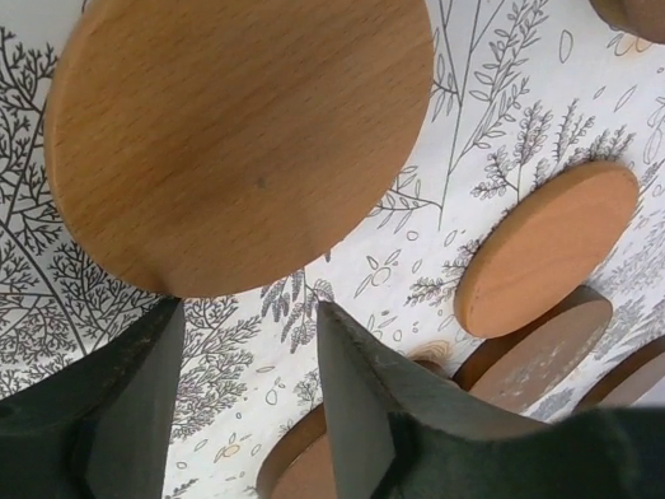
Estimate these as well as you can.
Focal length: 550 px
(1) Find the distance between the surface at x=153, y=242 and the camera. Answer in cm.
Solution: About 11.7 cm.
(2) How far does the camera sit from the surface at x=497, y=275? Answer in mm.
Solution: About 224 mm.
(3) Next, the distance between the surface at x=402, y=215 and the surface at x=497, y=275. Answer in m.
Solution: About 0.067 m.
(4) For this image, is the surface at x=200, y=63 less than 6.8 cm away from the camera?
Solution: No.
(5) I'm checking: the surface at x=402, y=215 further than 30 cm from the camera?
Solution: No.
